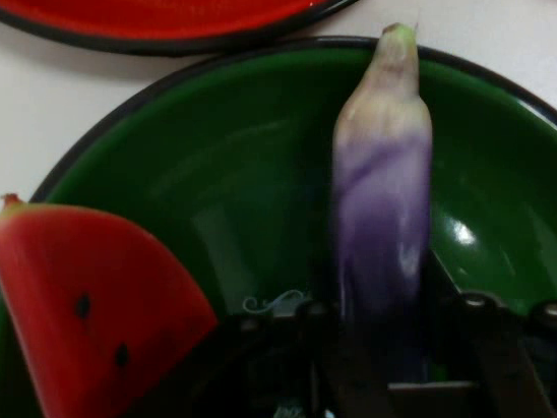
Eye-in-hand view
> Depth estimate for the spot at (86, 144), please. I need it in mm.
178 mm.
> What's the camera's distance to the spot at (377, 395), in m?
Depth: 0.105 m.
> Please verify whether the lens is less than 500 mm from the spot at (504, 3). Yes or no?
yes
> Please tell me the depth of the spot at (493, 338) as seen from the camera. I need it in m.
Maybe 0.124 m.
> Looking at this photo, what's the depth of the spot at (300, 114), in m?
It's 0.193 m away.
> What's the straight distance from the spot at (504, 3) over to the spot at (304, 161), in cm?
About 8.6 cm apart.
